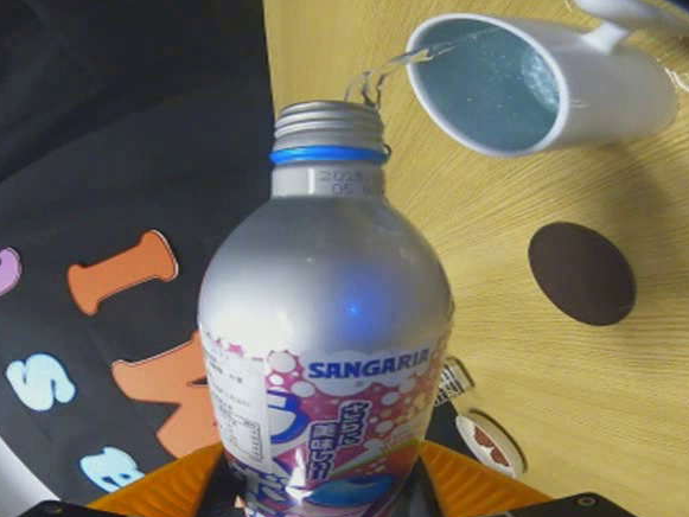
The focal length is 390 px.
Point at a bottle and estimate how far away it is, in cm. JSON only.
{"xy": [325, 308], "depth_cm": 7.4}
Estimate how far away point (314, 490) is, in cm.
9.6
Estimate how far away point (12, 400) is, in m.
0.71
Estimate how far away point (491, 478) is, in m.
0.10
